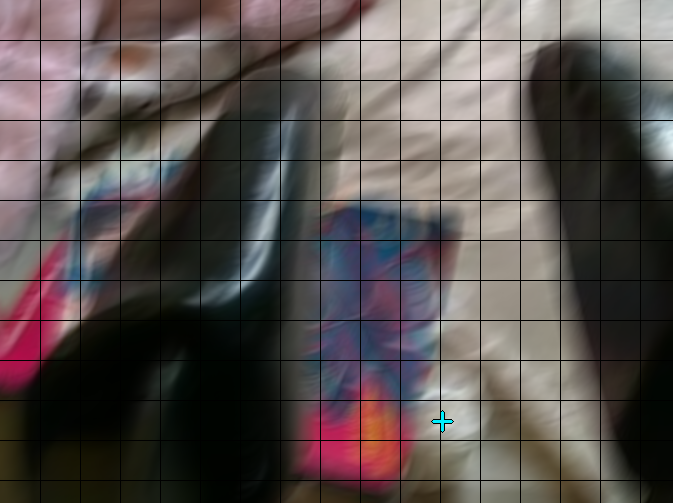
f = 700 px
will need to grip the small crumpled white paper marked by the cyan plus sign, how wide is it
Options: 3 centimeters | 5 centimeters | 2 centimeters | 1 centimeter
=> 3 centimeters
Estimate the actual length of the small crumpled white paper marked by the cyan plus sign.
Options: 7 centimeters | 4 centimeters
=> 4 centimeters
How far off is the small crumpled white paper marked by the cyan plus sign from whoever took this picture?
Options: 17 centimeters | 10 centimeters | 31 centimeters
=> 31 centimeters
